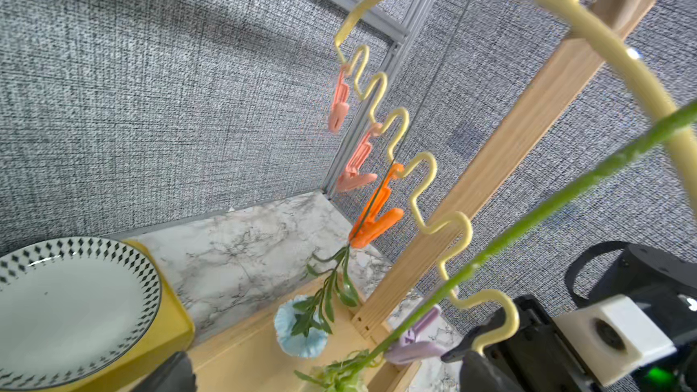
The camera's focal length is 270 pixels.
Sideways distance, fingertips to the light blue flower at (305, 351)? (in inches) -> left: 0.7 in
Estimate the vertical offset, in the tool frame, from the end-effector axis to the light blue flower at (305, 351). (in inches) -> down: 7.3 in
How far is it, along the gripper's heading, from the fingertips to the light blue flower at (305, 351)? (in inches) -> about 5.7 in
